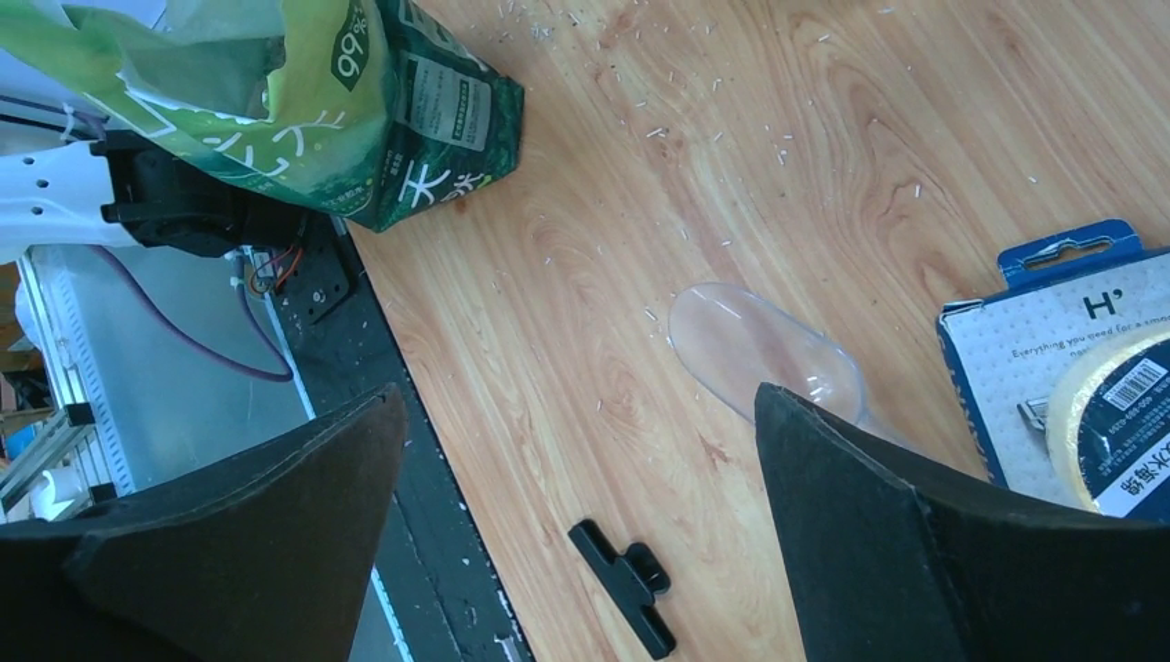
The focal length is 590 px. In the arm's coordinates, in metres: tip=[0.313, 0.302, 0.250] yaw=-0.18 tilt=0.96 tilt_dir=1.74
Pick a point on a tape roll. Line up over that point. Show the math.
Tape roll: at (1111, 396)
Where the gripper would land: (745, 355)
Gap right in the picture ≈ 0.151 m
Gap up in the picture ≈ -0.009 m
Picture right, in the arm's axes = (cos(yaw), sin(yaw)) = (cos(-0.18), sin(-0.18)) = (0.984, -0.179)
Picture up, in the arm's axes = (-sin(yaw), cos(yaw)) = (0.179, 0.984)
Move = gap right · picture right + gap up · picture up = 0.151 · (0.984, -0.179) + (-0.009) · (0.179, 0.984) = (0.147, -0.036) m
New position = tip + move = (0.313, 0.302) + (0.147, -0.036) = (0.460, 0.266) m
Distance to move = √(0.147² + (-0.036)²) = 0.151 m
Lined up to begin with (within 0.02 m)? 0.151 ≥ 0.02, so no
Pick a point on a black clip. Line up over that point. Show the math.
Black clip: at (631, 573)
Where the gripper would land: (745, 355)
Gap right in the picture ≈ -0.071 m
Gap up in the picture ≈ -0.141 m
Picture right, in the arm's axes = (cos(yaw), sin(yaw)) = (cos(-0.18), sin(-0.18)) = (0.984, -0.179)
Picture up, in the arm's axes = (-sin(yaw), cos(yaw)) = (0.179, 0.984)
Move = gap right · picture right + gap up · picture up = -0.071 · (0.984, -0.179) + (-0.141) · (0.179, 0.984) = (-0.095, -0.126) m
New position = tip + move = (0.313, 0.302) + (-0.095, -0.126) = (0.218, 0.176) m
Distance to move = √((-0.095)² + (-0.126)²) = 0.158 m
Lined up to begin with (within 0.02 m)? 0.158 ≥ 0.02, so no
